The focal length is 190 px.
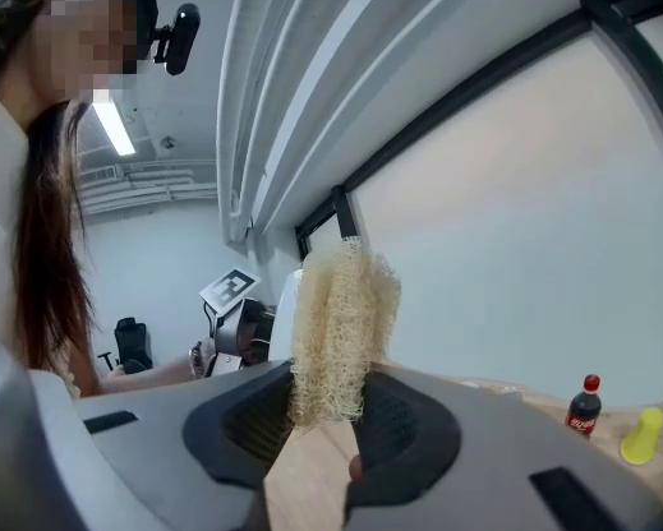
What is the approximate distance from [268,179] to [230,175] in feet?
0.958

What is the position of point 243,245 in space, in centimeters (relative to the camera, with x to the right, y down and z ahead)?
(-123.6, -28.0, 255.5)

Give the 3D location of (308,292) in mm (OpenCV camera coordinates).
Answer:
(-12, 14, 99)

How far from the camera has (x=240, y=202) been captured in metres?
1.694

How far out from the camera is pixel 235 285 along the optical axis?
0.207 meters

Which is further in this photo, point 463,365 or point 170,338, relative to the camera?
point 170,338

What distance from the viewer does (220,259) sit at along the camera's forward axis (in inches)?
93.00

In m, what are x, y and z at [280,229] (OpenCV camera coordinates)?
(-0.567, -0.406, 2.086)

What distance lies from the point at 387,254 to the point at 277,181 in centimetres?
95.5

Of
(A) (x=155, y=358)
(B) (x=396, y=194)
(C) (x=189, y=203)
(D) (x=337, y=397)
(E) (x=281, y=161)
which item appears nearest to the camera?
(D) (x=337, y=397)

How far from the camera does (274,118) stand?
83.3 cm

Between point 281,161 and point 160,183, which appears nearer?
point 281,161

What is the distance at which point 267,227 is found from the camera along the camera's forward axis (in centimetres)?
207.6

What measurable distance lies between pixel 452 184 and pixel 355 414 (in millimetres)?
953

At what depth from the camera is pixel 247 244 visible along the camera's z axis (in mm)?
2541

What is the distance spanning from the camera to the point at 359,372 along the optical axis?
90 millimetres

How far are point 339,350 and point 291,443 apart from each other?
20.19 inches

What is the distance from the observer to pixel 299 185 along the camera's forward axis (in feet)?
4.134

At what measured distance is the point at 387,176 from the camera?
106.3cm

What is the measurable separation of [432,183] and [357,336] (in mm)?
978

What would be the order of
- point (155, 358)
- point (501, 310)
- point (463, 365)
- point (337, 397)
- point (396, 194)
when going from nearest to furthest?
point (337, 397) < point (501, 310) < point (463, 365) < point (396, 194) < point (155, 358)

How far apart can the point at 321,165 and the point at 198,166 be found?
2.186m

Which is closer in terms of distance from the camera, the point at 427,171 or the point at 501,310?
the point at 501,310
